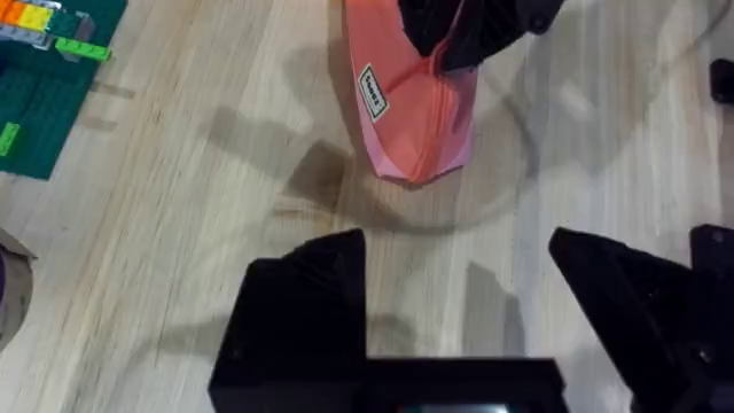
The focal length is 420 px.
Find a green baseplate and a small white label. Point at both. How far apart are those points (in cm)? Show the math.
Green baseplate: pixel (44, 82), depth ≈ 30.8 cm
Small white label: pixel (375, 101), depth ≈ 29.5 cm
Difference in the image plane ≈ 24.5 cm
Depth difference = 30.8 - 29.5 = 1.3 cm
Distance = √(difference in the image plane² + depth difference²) = √(24.5² + 1.3²) = 24.5 cm
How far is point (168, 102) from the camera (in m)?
0.320
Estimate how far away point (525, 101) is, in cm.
36.1
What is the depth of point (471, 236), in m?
0.319
